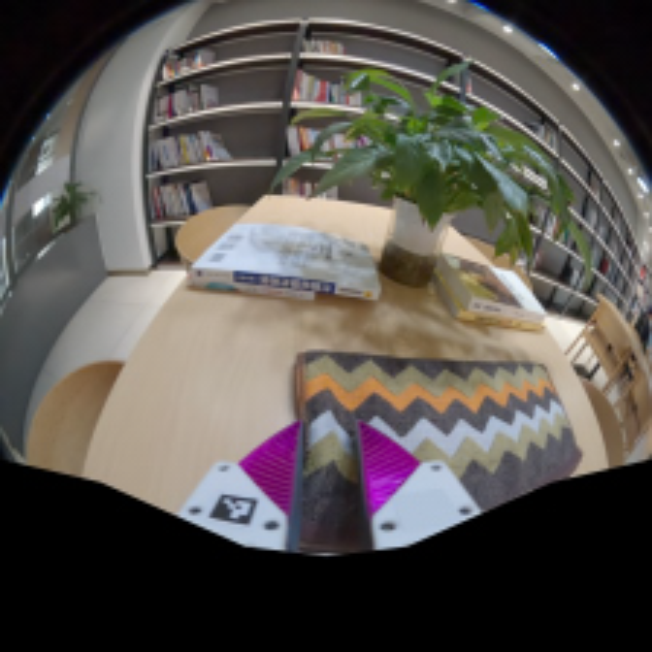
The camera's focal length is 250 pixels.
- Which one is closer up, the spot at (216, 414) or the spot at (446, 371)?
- Weighing the spot at (216, 414) against the spot at (446, 371) for camera distance, the nearer is the spot at (216, 414).
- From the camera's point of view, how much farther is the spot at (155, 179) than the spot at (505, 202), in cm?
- Relative to the camera, the spot at (155, 179) is deeper than the spot at (505, 202) by 127.6 cm.
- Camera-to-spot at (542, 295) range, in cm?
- By my estimate, the spot at (542, 295) is 221.8 cm from the camera.
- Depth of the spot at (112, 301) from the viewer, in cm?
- Looking through the camera, the spot at (112, 301) is about 144.9 cm away.
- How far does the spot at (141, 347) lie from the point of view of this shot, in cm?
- Along the camera's viewing axis, the spot at (141, 347) is 23.3 cm out.
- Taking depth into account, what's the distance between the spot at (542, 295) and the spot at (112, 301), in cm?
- The straight-line distance between the spot at (542, 295) and the spot at (112, 301) is 439.5 cm.
